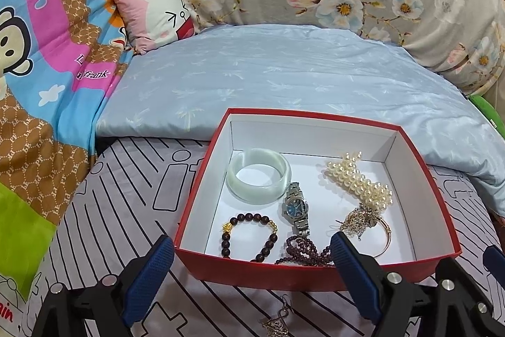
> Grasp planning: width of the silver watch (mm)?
27 mm.
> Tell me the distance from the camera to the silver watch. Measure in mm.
209 mm.
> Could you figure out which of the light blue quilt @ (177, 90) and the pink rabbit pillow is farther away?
The pink rabbit pillow.
